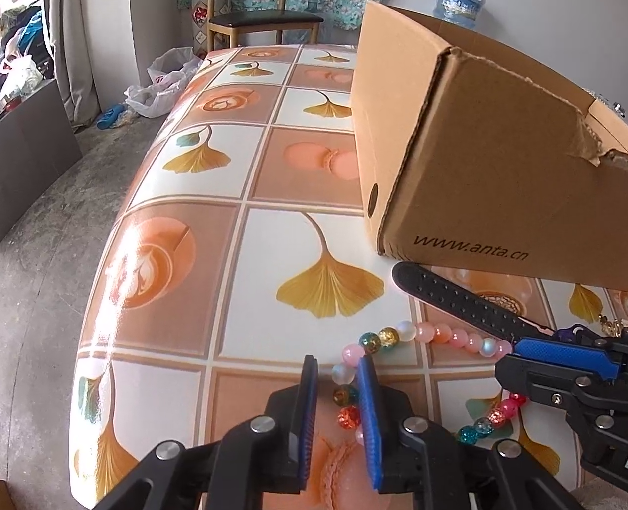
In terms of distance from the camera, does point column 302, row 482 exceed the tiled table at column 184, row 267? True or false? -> False.
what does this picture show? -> Black robot grippers with blue pads are working around a beaded bracelet on a table with a ginkgo-leaf and coffee-cup pattern, next to a cardboard box.
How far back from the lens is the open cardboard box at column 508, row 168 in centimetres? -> 10.1
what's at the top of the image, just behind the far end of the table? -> a wooden chair with a dark seat
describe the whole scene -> A table covered in a pattern of orange and white squares with ginkgo leaves and coffee cups fills most of the view, with a cardboard box on its right side. Black gripper jaws with blue pads are at the bottom and right, around a string of colorful beads and a black strap. Behind the table are a chair, a gray concrete floor, a curtain and some plastic bags.
